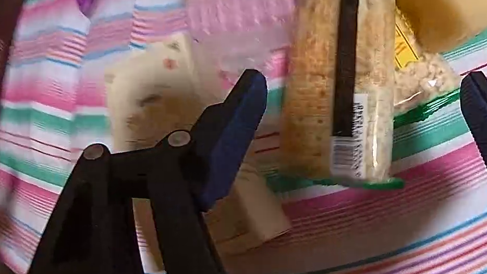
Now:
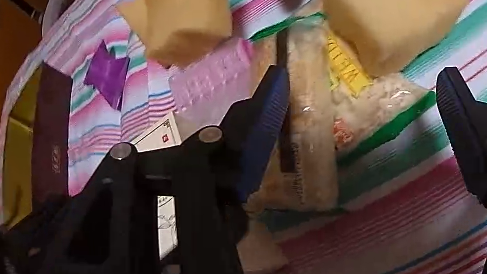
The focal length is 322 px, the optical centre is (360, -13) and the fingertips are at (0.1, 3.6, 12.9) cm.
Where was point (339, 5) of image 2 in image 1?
out of view
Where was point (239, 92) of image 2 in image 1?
[276, 38]
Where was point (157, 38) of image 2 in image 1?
out of view
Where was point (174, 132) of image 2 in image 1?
[186, 59]
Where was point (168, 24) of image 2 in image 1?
out of view
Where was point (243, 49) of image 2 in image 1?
out of view
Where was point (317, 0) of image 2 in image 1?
out of view
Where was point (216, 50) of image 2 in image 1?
out of view
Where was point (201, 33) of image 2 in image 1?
out of view
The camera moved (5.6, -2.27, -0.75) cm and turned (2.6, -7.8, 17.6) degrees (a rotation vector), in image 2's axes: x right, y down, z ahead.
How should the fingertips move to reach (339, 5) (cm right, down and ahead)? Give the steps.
Same point in image 1: out of view, so can't triangulate
Depth ≈ 15.8 cm
Right of the camera = (x - centre x) * depth / focal length = (339 - 360) * 15.8 / 322 = -1.0 cm
Down from the camera = (y - centre y) * depth / focal length = (5 - (-13)) * 15.8 / 322 = 0.9 cm
Offset = (right, down, depth) - fingertips = (-1.0, 0.9, 15.8) - (0.1, 3.6, 12.9) = (-1.1, -2.7, 2.9) cm
Between the fingers? no
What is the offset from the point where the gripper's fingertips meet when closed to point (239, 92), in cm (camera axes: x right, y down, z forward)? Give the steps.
Same point in image 1: (276, 38)
Lens distortion: too large to triangulate
Depth ≈ 17.0 cm
Right of the camera ≈ -7.1 cm
Down from the camera ≈ 6.1 cm
Offset = (right, down, depth) - fingertips = (-7.1, 6.1, 17.0) - (0.1, 3.6, 12.9) = (-7.2, 2.5, 4.1) cm
Between the fingers? no
